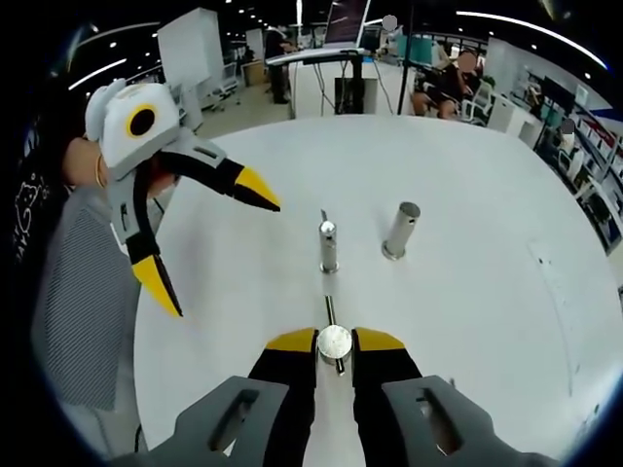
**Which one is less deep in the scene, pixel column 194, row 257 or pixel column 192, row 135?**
That would be pixel column 192, row 135.

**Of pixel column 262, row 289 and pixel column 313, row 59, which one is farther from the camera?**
Pixel column 313, row 59 is the more distant one.

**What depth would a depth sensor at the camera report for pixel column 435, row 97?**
Its depth is about 154.0 centimetres.

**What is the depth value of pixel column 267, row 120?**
230.2 centimetres.

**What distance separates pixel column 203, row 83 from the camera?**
Maybe 228.4 centimetres.

